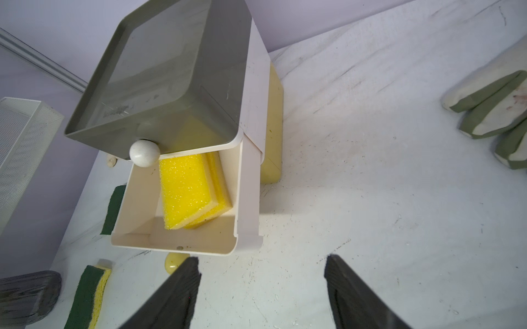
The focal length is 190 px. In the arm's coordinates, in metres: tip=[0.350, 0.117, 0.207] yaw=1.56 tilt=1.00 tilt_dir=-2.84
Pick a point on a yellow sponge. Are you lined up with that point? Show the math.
Yellow sponge: at (224, 206)
Going straight down, the gripper lands at: (321, 263)
Error right in the image ≈ -0.098 m
Error up in the image ≈ 0.060 m
Image right, in the arm's axes = (cos(yaw), sin(yaw)) = (cos(1.56), sin(1.56)) = (0.011, 1.000)
Image up, in the arm's axes = (-sin(yaw), cos(yaw)) = (-1.000, 0.011)
Move = error right × image right + error up × image up = -0.098 × (0.011, 1.000) + 0.060 × (-1.000, 0.011) = (-0.061, -0.097) m
Goal = tip + move = (0.350, 0.117) + (-0.061, -0.097) = (0.289, 0.020) m
Distance to move = √((-0.061)² + (-0.097)²) = 0.115 m
Lined up (within 0.02 m)? 0.115 ≥ 0.02, so no
